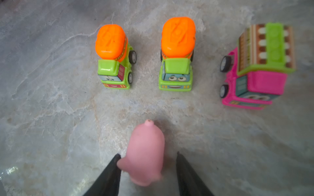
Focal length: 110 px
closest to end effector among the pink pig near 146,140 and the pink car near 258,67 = pink pig
